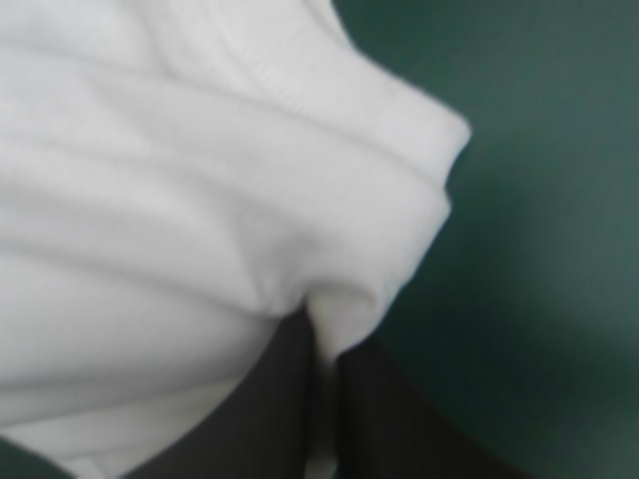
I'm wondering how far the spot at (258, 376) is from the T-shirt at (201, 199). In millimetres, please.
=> It comes to 49 mm.
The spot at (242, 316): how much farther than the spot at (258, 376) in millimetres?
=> The gap is 34 mm.
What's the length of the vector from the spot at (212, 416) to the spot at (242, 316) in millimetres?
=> Close to 46 mm.
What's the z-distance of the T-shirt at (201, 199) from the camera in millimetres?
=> Looks like 120 mm.
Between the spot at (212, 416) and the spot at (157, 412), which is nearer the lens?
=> The spot at (212, 416), it seems.
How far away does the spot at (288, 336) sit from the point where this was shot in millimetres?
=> Its depth is about 102 mm.
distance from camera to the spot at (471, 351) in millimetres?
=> The depth is 117 mm.
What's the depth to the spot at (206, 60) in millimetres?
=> The depth is 121 mm.
